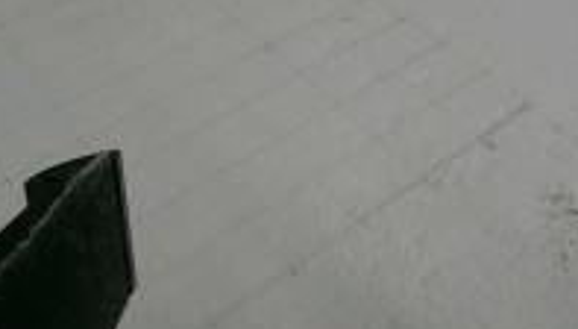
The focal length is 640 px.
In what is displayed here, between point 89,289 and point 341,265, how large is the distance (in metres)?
0.089

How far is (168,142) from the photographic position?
0.660ft

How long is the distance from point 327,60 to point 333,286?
89 millimetres

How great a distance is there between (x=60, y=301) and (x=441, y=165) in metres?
0.130

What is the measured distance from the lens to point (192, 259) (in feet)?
0.564

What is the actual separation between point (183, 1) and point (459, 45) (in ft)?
0.353

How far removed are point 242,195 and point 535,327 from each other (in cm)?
8.6

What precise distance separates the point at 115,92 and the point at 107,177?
12.9 centimetres

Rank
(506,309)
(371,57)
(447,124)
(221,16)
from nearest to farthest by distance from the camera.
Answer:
1. (506,309)
2. (447,124)
3. (371,57)
4. (221,16)

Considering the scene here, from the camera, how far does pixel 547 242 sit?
16.7cm

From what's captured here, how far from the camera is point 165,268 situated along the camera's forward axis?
17.1cm

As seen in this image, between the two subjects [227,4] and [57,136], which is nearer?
[57,136]

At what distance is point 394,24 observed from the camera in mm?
232

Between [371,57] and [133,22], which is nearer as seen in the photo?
[371,57]

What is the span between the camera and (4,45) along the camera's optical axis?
0.241 meters

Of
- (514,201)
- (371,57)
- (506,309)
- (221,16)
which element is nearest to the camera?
(506,309)

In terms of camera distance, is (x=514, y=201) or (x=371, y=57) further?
(x=371, y=57)

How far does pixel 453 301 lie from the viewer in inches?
6.20

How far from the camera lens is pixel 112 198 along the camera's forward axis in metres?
0.098

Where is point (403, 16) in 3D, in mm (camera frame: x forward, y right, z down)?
(235, 43, -55)

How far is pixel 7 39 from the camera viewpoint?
243 millimetres

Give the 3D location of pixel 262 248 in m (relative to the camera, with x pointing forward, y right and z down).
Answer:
(0.173, -0.007, 0.022)

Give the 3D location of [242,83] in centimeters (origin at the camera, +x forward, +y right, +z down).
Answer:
(21.7, -1.6, -2.7)
